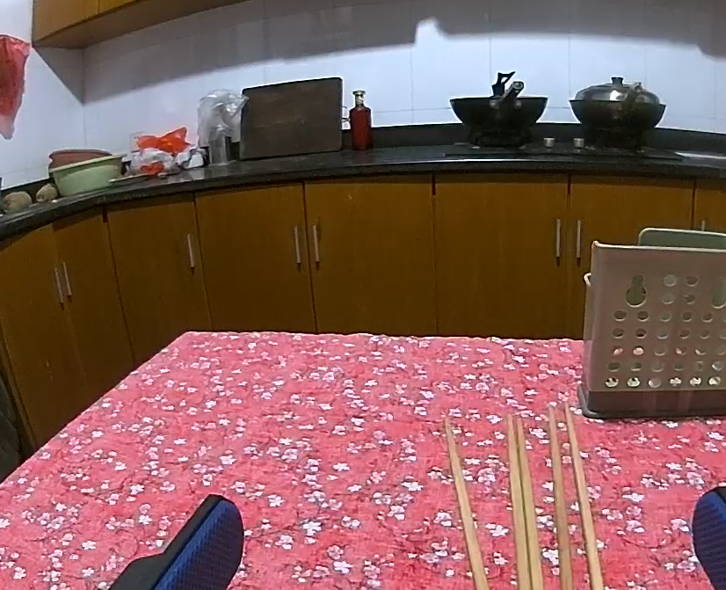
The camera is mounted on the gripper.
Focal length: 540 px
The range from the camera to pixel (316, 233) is 63.2 inches.
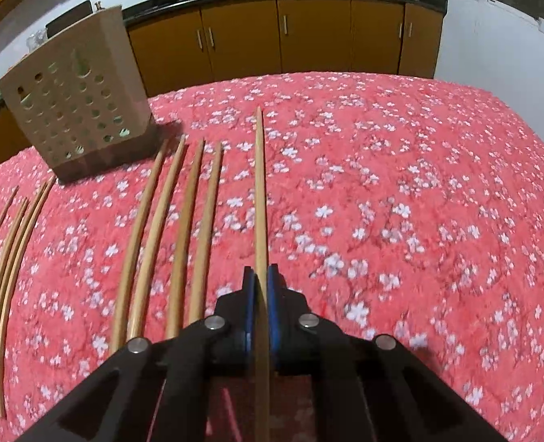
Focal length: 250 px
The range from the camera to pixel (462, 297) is 4.4 inches.
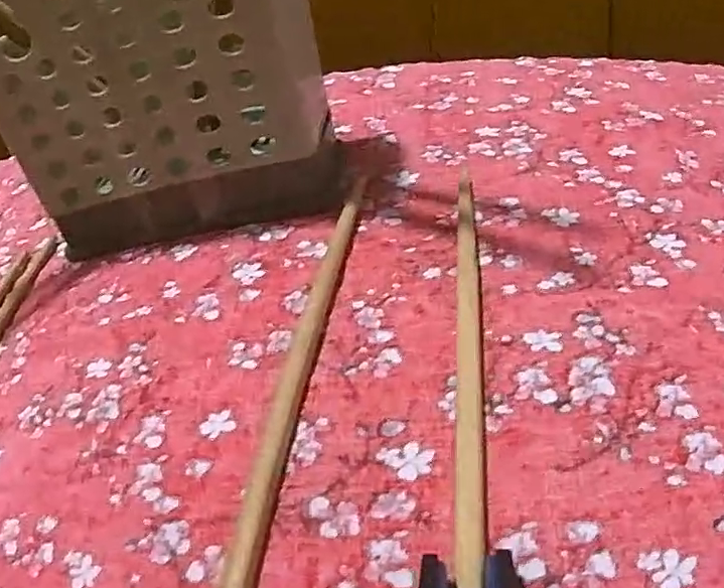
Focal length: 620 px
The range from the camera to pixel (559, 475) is 5.3 inches.
